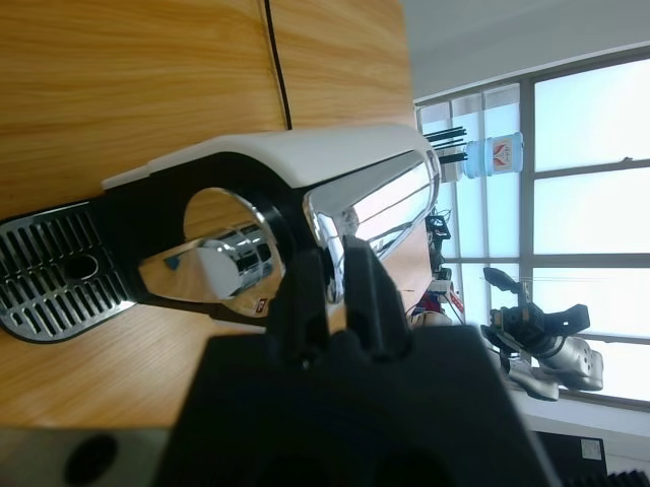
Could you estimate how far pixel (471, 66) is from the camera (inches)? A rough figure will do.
About 79 in
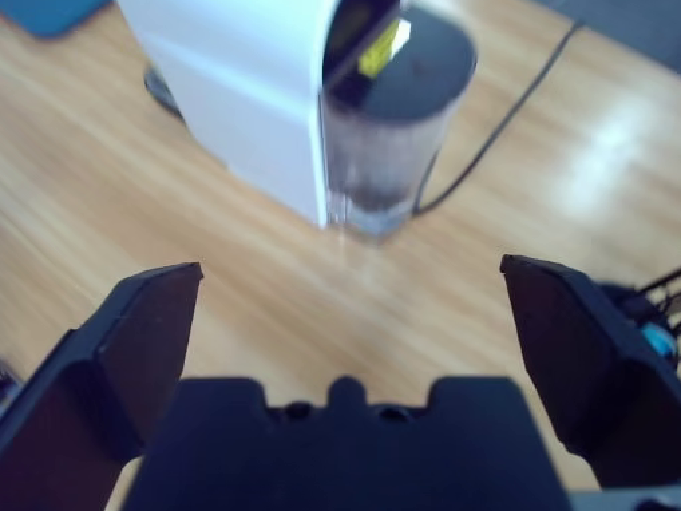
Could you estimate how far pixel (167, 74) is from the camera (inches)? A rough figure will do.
About 14 in
